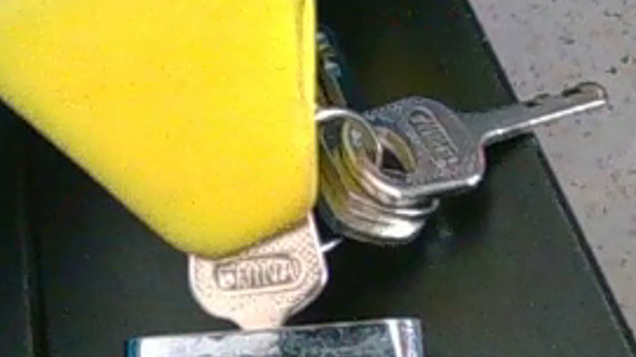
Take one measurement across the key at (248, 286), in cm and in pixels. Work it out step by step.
Physical size ≈ 1.4 cm
Edge pixels: (201, 303), (325, 260)
Size in the image = √((325 - 201)² + (303 - 260)²) = 131 px
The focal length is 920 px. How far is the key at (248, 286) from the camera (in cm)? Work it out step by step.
Distance from the camera = focal length · physical size / size in the image = 920 · 1.4 / 131 = 9.8 cm
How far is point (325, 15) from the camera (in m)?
0.14
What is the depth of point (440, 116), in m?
0.11
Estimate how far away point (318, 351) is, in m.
0.09
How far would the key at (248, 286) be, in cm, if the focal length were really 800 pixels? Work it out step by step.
Distance from the camera = focal length · physical size / size in the image = 800 · 1.4 / 131 = 8.5 cm
